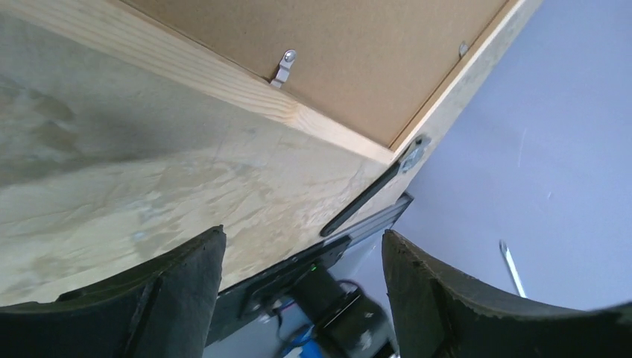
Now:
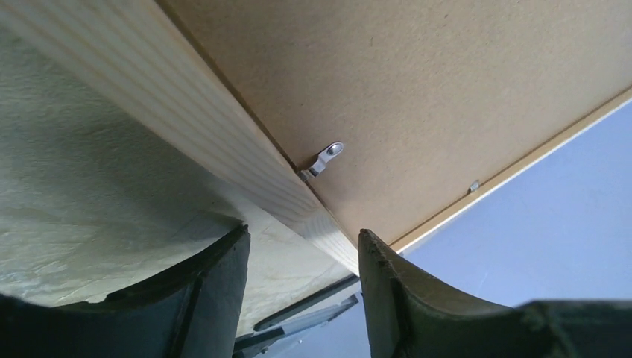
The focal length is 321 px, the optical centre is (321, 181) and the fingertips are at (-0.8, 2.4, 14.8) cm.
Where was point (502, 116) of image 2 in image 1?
out of view
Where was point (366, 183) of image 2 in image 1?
[336, 76]
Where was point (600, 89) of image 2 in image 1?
out of view
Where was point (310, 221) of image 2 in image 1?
[299, 116]
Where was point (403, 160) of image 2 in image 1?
[359, 49]
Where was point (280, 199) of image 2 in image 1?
[262, 102]
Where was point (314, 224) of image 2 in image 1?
[307, 121]
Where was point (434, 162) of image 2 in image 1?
[392, 40]
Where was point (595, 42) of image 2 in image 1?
out of view
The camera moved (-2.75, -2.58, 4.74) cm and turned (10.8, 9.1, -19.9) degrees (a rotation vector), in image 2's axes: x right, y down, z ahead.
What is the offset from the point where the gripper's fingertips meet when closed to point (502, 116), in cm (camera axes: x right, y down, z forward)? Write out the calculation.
Match in image 1: out of view, so can't triangulate
Depth by eye ≈ 17.4 cm
Right of the camera = (x − centre x) × depth ÷ focal length = (502 − 321) × 17.4 ÷ 321 = 9.8 cm
Down from the camera = (y − centre y) × depth ÷ focal length = (116 − 181) × 17.4 ÷ 321 = -3.5 cm
From the fingertips = (right, down, depth) − fingertips = (9.8, -3.5, 17.4) − (-0.8, 2.4, 14.8) = (10.6, -5.9, 2.6) cm
Would the fingertips close on that exact spot? no
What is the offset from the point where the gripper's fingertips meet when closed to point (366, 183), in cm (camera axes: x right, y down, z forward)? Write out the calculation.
Match in image 1: (336, 76)
Lens distortion: small
With the camera's turn undone = (336, 76) rotated by (-10.8, -9.1, 19.9) degrees = (309, 141)
Disparity in x = 309 − 366 = -57 px
Pixels from centre = 309 − 321 = -12 px
Depth = (focal length × move right − pixels from centre × move ahead) ÷ disparity = (321 × (-2.75) − (-12) × 4.74) ÷ (-57) = (-882.75 − (-56.88)) ÷ (-57) = -825.87 ÷ (-57) = 14.5 cm
Right of the camera = (x − centre x) × depth ÷ focal length = (366 − 321) × 14.5 ÷ 321 = 2.0 cm
Down from the camera = (y − centre y) × depth ÷ focal length = (183 − 181) × 14.5 ÷ 321 = 0.1 cm
From the fingertips = (right, down, depth) − fingertips = (2.0, 0.1, 14.5) − (-0.8, 2.4, 14.8) = (2.8, -2.3, -0.3) cm
Would the fingertips close on that exact spot? no
